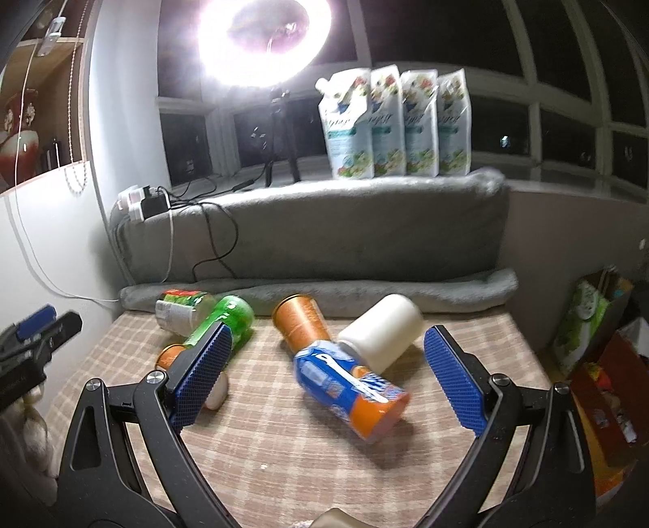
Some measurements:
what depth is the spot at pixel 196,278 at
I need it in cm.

46.6

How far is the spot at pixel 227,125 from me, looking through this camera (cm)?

101.1

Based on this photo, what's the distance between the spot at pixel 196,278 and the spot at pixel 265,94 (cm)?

91.1

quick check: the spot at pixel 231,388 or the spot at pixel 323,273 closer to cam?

spot at pixel 231,388

